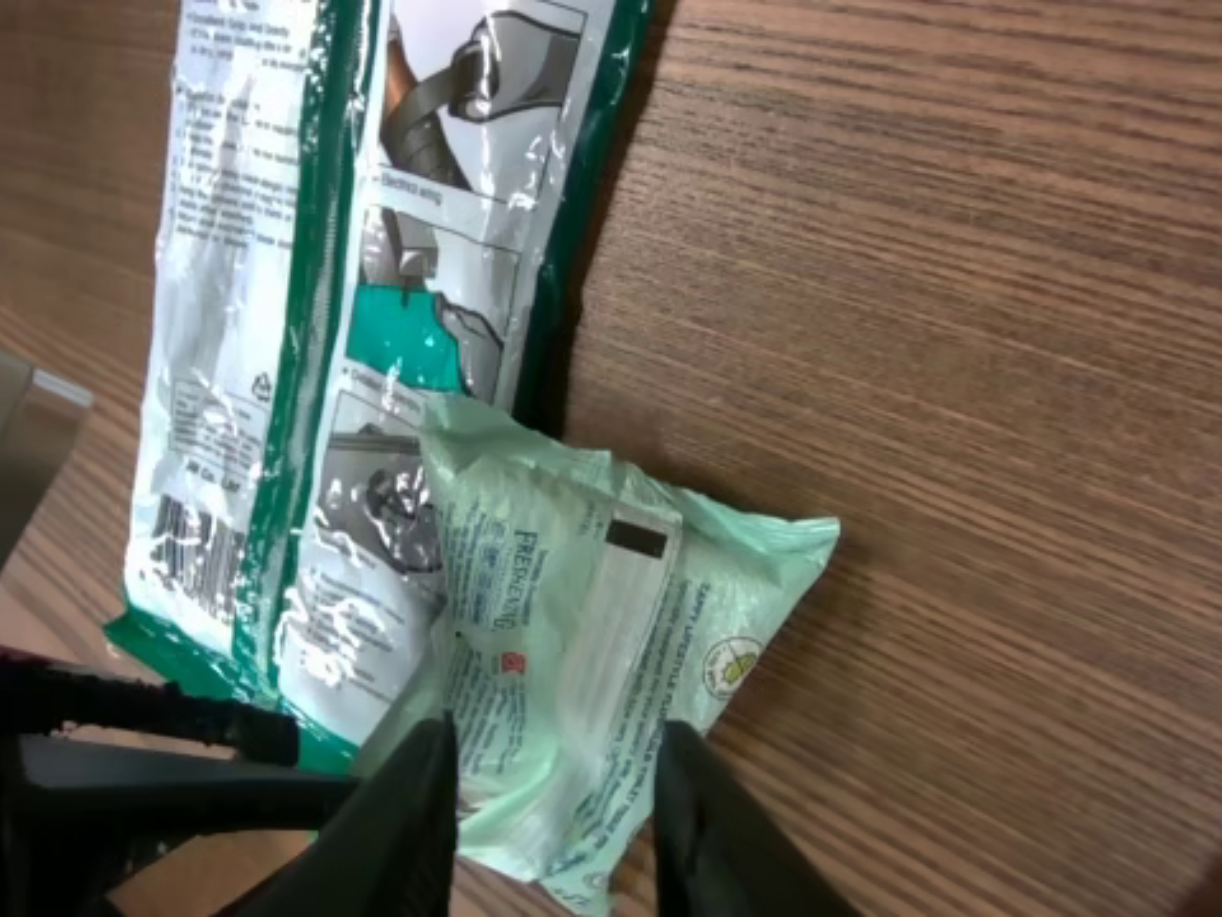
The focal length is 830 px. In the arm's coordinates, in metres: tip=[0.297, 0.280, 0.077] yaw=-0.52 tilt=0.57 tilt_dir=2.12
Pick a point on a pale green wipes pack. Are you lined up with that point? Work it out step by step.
Pale green wipes pack: pixel (627, 587)
Spot straight below the gripper: (722, 606)
Gap right in the image ≈ -0.017 m
Gap up in the image ≈ 0.003 m
Image right, in the arm's axes = (cos(yaw), sin(yaw)) = (cos(-0.52), sin(-0.52)) = (0.868, -0.497)
Image up, in the arm's axes = (-sin(yaw), cos(yaw)) = (0.497, 0.868)
Move = gap right · image right + gap up · image up = -0.017 · (0.868, -0.497) + 0.003 · (0.497, 0.868) = (-0.013, 0.011) m
New position = tip + move = (0.297, 0.280) + (-0.013, 0.011) = (0.284, 0.291) m
Distance to move = √((-0.013)² + 0.011²) = 0.017 m
Lined up (within 0.02 m)? 0.017 < 0.02, so yes
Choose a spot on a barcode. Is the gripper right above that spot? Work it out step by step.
Barcode: pixel (197, 551)
Spot straight below the gripper: (722, 606)
Gap right in the image ≈ -0.166 m
Gap up in the image ≈ -0.018 m, after correcting for the viewing angle (in raw pixels, the point is above the landing spot)
Image right, in the arm's axes = (cos(yaw), sin(yaw)) = (cos(-0.52), sin(-0.52)) = (0.868, -0.497)
Image up, in the arm's axes = (-sin(yaw), cos(yaw)) = (0.497, 0.868)
Move = gap right · image right + gap up · image up = -0.166 · (0.868, -0.497) + (-0.018) · (0.497, 0.868) = (-0.153, 0.067) m
New position = tip + move = (0.297, 0.280) + (-0.153, 0.067) = (0.144, 0.347) m
Distance to move = √((-0.153)² + 0.067²) = 0.167 m
Lined up (within 0.02 m)? 0.167 ≥ 0.02, so no
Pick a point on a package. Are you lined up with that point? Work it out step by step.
Package: pixel (390, 141)
Spot straight below the gripper: (722, 606)
Gap right in the image ≈ -0.085 m
Gap up in the image ≈ 0.090 m
Image right, in the arm's axes = (cos(yaw), sin(yaw)) = (cos(-0.52), sin(-0.52)) = (0.868, -0.497)
Image up, in the arm's axes = (-sin(yaw), cos(yaw)) = (0.497, 0.868)
Move = gap right · image right + gap up · image up = -0.085 · (0.868, -0.497) + 0.090 · (0.497, 0.868) = (-0.029, 0.120) m
New position = tip + move = (0.297, 0.280) + (-0.029, 0.120) = (0.268, 0.400) m
Distance to move = √((-0.029)² + 0.120²) = 0.123 m
Lined up (within 0.02 m)? 0.123 ≥ 0.02, so no
